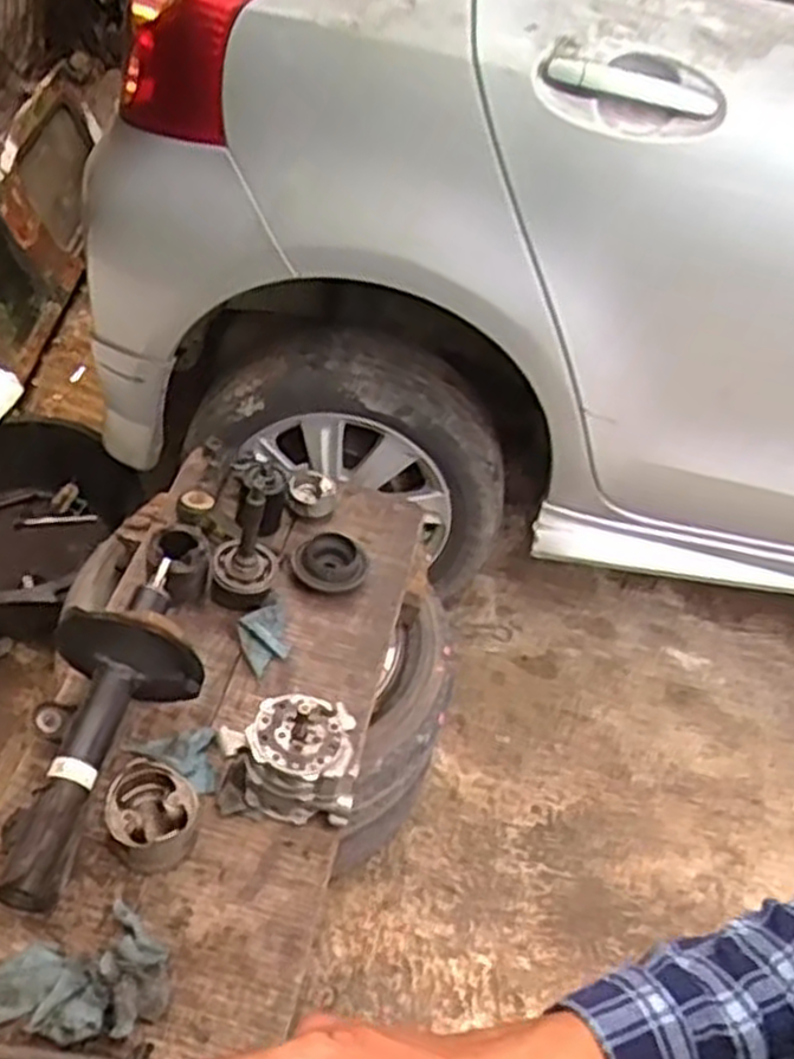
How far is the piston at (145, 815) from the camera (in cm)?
92.2
